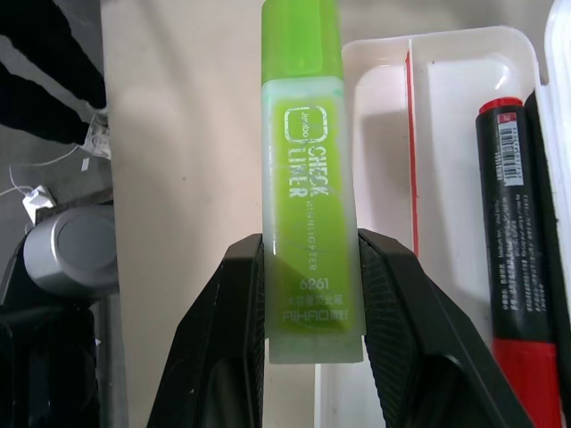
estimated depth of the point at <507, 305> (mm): 134
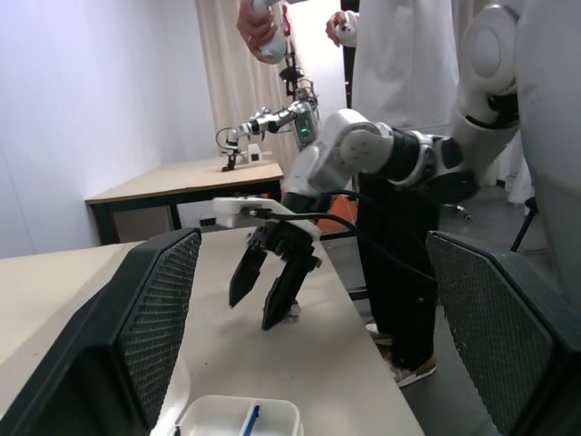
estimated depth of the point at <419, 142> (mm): 407
